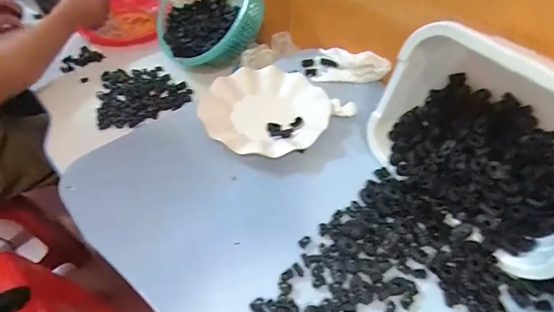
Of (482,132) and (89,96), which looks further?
(89,96)

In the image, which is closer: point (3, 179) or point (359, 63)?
point (359, 63)

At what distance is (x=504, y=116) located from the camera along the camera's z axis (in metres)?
0.408

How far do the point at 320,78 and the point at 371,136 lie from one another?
165 millimetres

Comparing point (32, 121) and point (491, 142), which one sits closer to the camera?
point (491, 142)

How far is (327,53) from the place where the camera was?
60.6 cm

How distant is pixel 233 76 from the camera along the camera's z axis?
0.541m

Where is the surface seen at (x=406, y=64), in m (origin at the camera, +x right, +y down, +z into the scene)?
(0.149, -0.106, 0.386)

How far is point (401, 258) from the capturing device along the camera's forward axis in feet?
1.219

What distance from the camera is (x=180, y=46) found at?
0.710 meters

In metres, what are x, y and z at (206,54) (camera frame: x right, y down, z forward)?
(-0.136, -0.196, 0.649)

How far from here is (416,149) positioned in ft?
1.448

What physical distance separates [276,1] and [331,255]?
485 mm

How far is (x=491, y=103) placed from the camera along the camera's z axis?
41.9cm

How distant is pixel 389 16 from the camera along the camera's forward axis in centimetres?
83.9

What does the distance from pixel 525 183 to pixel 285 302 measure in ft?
1.009

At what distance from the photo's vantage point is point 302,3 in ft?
2.179

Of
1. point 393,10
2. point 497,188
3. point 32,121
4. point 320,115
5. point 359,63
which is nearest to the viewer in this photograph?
point 497,188

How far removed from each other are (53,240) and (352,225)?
3.435 ft

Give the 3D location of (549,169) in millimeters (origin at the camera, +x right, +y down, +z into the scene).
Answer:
(312, 16, 385)

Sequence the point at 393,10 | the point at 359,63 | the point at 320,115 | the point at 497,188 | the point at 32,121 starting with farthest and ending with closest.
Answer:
the point at 393,10 > the point at 32,121 > the point at 359,63 > the point at 320,115 > the point at 497,188

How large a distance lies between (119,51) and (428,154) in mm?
698

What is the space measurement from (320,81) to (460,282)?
360 millimetres
